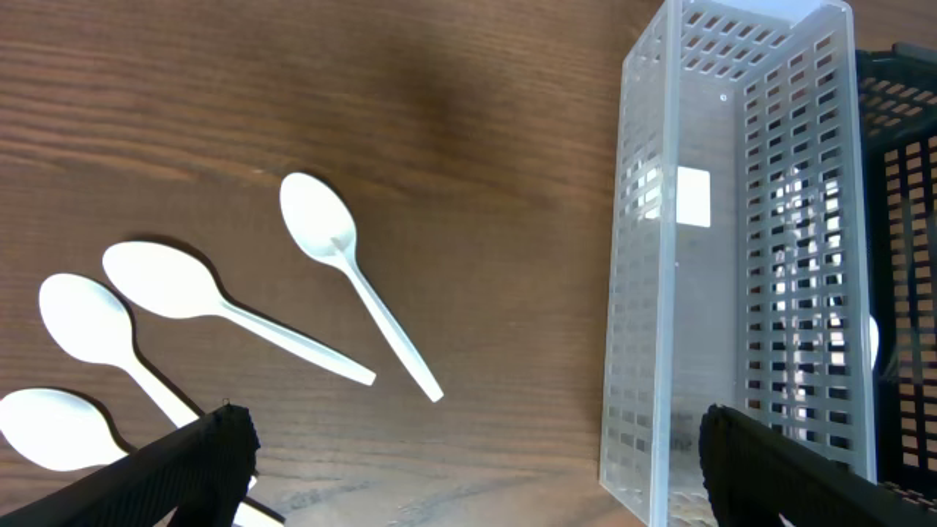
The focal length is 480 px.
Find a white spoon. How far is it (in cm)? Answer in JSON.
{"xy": [316, 217], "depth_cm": 30.5}
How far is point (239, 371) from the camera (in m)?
0.29
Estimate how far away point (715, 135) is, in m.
0.38
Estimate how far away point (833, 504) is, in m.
0.06
